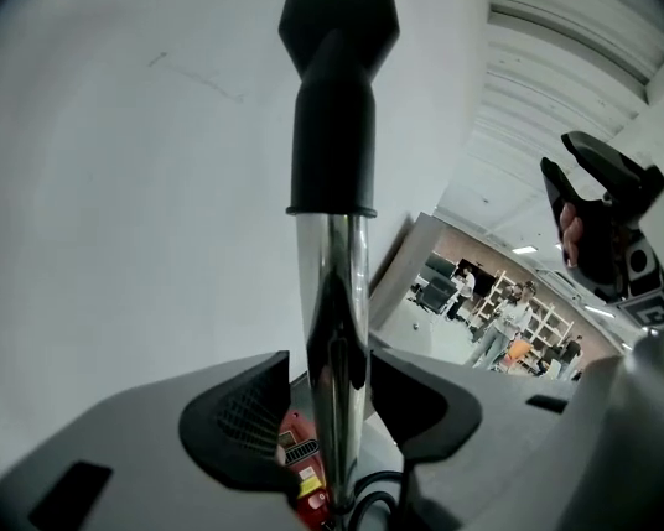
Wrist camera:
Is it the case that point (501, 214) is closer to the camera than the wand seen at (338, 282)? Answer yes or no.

no

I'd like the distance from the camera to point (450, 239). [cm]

536.1 centimeters

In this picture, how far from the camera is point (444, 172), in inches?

43.6 inches

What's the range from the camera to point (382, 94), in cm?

26.3 centimeters

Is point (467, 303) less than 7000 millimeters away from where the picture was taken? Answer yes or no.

yes

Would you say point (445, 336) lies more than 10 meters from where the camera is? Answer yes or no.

no

